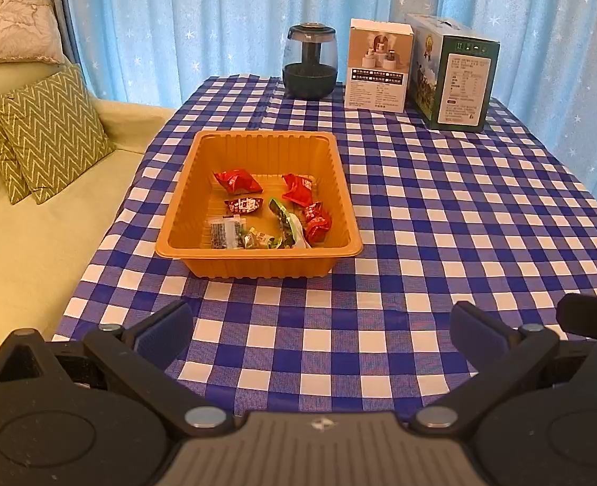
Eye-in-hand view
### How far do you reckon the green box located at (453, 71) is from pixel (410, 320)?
approximately 52.3 cm

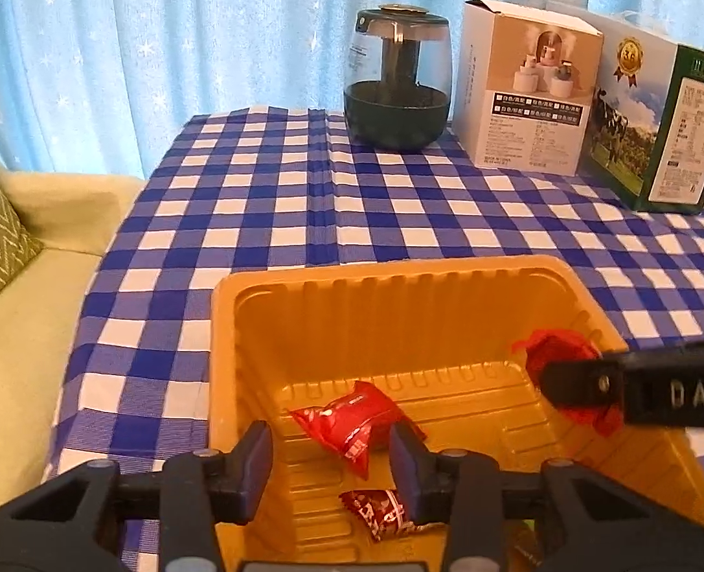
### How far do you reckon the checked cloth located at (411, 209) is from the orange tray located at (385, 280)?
approximately 19.6 cm

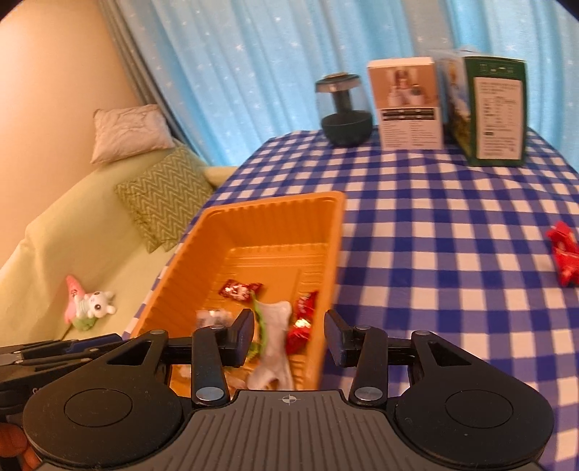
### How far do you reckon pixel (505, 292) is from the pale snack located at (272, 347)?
approximately 25.9 cm

